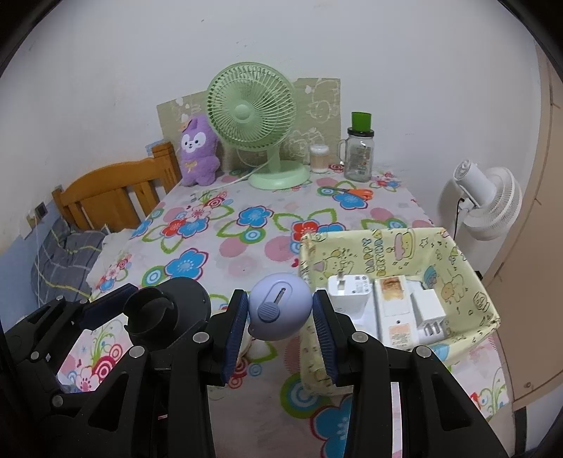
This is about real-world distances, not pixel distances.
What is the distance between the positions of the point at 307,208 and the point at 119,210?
85.5 centimetres

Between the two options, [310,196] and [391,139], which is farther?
[391,139]

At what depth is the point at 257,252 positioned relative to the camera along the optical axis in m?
0.369

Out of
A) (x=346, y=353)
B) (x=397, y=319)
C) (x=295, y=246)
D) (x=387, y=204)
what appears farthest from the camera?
(x=387, y=204)

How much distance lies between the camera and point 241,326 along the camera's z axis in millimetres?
98

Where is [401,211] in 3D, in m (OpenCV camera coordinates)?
(0.270, -0.066, 0.423)

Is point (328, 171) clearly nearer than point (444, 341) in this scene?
No

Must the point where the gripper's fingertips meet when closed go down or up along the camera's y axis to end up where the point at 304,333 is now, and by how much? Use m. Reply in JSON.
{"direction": "down", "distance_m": 0.033}

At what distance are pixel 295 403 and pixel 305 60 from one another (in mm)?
738

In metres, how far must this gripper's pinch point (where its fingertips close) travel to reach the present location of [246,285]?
0.195

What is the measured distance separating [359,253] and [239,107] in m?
0.364

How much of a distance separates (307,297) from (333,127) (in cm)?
61.6

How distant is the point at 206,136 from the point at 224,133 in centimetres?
15.6

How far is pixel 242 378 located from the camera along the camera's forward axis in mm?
208

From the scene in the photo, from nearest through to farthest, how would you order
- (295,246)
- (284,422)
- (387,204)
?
1. (284,422)
2. (295,246)
3. (387,204)

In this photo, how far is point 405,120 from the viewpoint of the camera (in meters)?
0.527

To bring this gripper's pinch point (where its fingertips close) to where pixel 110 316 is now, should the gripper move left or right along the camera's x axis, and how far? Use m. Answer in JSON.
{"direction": "left", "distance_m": 0.125}

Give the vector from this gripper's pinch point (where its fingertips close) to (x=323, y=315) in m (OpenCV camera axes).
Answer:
(0.020, -0.002, -0.033)

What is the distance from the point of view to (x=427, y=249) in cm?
23.9

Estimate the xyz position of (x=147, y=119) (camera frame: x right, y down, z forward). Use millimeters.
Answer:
(-465, -430, 569)

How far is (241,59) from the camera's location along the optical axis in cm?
45.8

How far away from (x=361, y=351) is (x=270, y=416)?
18.0 centimetres

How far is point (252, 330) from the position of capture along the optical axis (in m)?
0.116

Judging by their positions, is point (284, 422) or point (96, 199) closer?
point (284, 422)

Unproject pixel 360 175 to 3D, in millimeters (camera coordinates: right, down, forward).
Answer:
(212, -173, 526)

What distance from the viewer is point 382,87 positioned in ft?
1.558

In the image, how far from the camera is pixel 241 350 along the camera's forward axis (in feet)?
0.760
